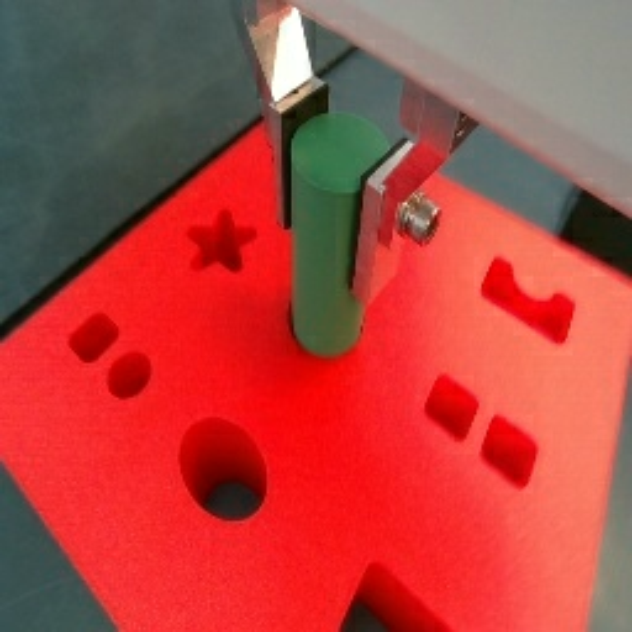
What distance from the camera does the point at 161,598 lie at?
123 millimetres

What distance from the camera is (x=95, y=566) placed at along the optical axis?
127mm

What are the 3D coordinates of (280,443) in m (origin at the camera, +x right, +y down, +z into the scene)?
(-0.011, 0.036, 0.150)

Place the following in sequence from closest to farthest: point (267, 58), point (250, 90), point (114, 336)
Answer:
point (267, 58), point (114, 336), point (250, 90)

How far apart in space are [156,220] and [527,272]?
197mm

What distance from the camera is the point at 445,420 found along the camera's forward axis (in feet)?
0.57

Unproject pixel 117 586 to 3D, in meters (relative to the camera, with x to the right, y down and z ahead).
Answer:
(-0.062, 0.065, 0.124)

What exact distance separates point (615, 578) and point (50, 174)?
0.35m

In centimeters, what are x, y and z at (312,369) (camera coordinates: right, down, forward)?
(0.2, 1.6, 16.7)

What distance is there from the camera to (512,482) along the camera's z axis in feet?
0.52

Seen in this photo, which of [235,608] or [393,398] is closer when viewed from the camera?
[235,608]

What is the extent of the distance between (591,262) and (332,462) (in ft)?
0.54

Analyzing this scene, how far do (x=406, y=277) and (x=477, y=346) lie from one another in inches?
1.66

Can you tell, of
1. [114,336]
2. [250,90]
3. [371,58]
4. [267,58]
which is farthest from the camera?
[371,58]

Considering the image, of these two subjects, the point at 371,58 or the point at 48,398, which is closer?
the point at 48,398

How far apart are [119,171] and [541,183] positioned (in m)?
0.33

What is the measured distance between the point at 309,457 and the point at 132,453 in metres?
0.07

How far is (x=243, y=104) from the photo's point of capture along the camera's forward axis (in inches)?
13.33

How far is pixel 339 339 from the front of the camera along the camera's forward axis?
16.0 cm

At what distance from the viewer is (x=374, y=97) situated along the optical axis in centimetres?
37.9

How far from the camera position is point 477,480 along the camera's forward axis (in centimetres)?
14.5

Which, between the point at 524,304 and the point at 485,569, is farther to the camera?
the point at 524,304

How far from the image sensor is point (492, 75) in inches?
2.58
